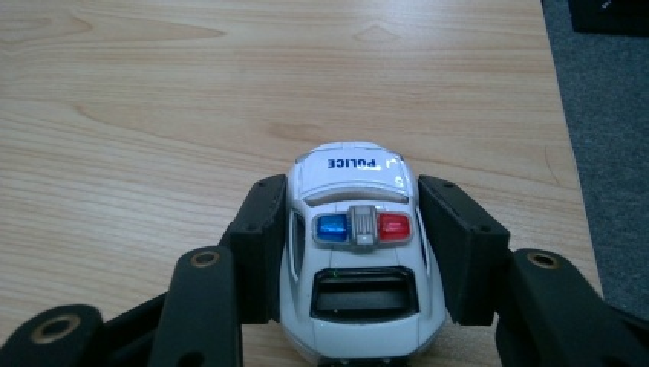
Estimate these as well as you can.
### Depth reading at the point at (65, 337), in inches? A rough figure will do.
The point at (65, 337) sits about 2 inches away.

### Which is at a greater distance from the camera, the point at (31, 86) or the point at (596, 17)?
The point at (596, 17), I'd say.

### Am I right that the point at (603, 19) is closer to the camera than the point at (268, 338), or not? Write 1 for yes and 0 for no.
0

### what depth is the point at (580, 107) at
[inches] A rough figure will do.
Somewhere near 34 inches.

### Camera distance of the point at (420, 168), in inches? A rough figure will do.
5 inches, roughly.

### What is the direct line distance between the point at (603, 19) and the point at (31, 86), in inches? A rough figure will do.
Roughly 51 inches in a straight line.

